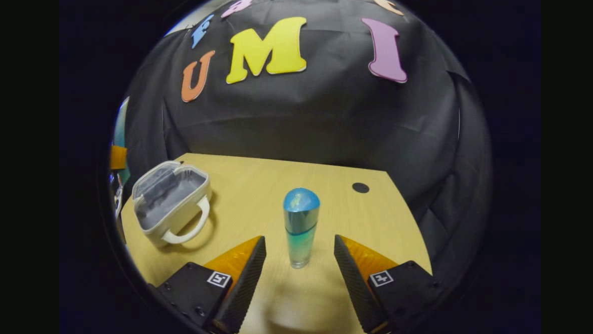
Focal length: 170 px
How distant is pixel (x=434, y=209) from pixel (x=431, y=210), in meters?
Answer: 0.019 m
Find the distance between pixel (x=199, y=271) and the camera. [meters]
Answer: 0.062 m
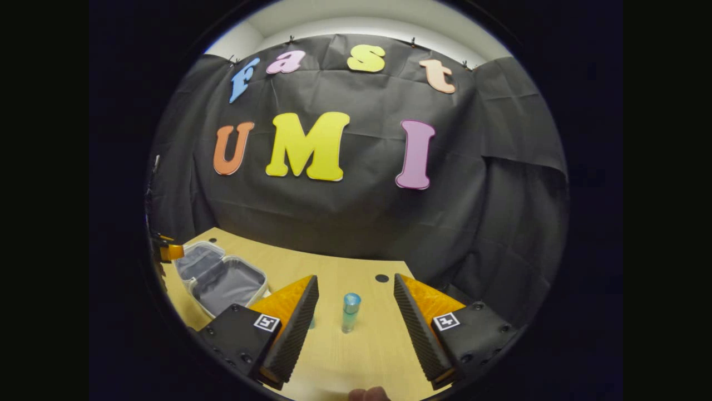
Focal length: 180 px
How distant is pixel (x=253, y=149) from pixel (x=399, y=190), in meters?
Answer: 0.667 m
Find the distance between pixel (x=341, y=95) and the camera. [meters]
Answer: 0.600 m
